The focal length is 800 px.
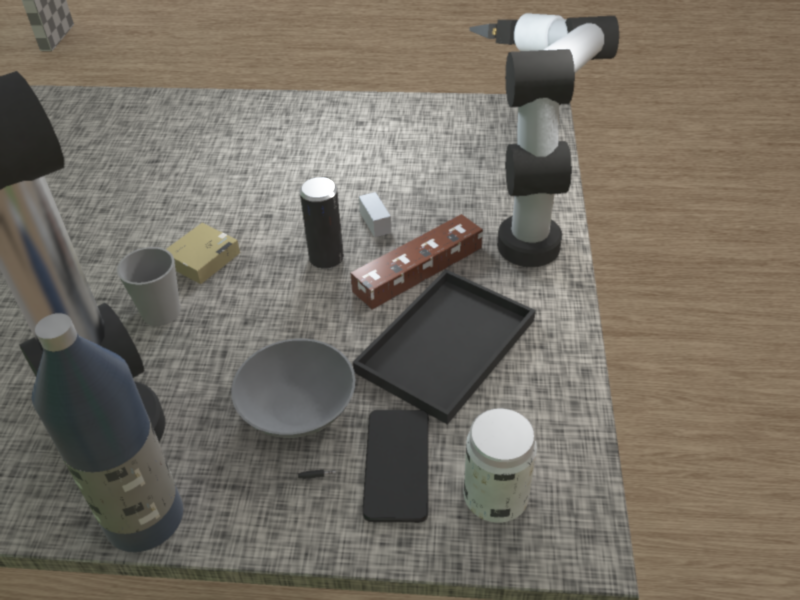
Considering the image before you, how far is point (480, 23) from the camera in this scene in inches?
141.30

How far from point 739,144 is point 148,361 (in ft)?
8.047

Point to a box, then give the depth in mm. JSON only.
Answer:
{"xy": [203, 252], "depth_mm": 1182}

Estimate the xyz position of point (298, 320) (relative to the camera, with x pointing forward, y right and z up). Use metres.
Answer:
(1.114, -0.142, -0.029)

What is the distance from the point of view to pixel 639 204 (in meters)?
2.619

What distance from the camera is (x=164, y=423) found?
0.981 metres

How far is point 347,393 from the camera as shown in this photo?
980mm

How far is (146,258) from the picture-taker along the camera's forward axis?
43.39 inches

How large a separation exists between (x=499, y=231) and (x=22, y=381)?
2.278 ft

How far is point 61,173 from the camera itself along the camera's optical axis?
1385mm

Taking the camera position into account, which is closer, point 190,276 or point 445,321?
point 445,321

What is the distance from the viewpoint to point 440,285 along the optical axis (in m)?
1.148

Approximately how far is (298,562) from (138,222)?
2.190 ft

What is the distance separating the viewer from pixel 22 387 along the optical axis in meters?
1.039

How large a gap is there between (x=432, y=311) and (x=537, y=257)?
180 millimetres

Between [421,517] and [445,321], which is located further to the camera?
[445,321]

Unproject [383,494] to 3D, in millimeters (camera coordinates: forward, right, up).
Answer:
(902, -19, -221)

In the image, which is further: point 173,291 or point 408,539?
point 173,291
